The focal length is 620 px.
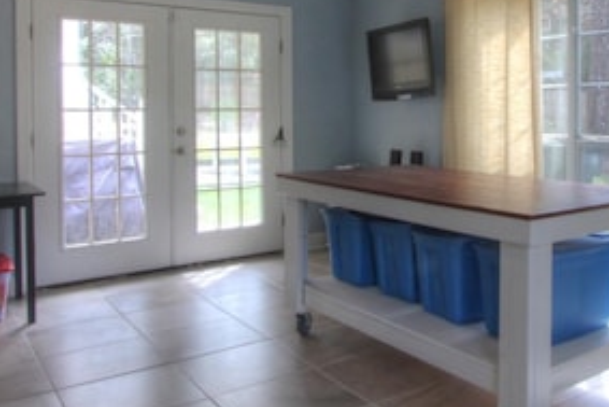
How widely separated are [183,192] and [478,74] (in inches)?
95.2

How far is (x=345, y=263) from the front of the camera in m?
3.33

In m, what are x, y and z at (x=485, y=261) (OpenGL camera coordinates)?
(0.71, -0.23, -2.39)

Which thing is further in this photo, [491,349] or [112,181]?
[112,181]

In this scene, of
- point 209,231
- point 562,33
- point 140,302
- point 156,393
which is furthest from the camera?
point 209,231

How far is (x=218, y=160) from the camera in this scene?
17.1ft

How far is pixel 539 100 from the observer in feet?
11.9

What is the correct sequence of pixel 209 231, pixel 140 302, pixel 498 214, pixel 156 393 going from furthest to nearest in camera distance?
1. pixel 209 231
2. pixel 140 302
3. pixel 156 393
4. pixel 498 214

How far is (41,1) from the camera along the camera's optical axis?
4523 mm

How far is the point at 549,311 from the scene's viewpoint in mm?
2058

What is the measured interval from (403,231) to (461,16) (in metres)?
2.03

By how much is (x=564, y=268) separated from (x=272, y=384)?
4.55 ft

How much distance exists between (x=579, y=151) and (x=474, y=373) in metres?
1.84

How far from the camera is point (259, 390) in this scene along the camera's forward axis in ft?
9.49

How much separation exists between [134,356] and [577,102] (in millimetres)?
2751

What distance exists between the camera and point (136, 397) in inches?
117

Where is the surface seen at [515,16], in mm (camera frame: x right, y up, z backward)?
(1341, 1195, -3696)

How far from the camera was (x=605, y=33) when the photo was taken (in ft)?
10.7

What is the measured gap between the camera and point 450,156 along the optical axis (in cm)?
441

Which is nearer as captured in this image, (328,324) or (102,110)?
(328,324)

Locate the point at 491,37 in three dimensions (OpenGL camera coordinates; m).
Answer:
(1.25, 1.11, -3.91)

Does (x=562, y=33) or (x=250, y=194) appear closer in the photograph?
(x=562, y=33)

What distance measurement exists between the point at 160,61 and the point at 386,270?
8.84 feet
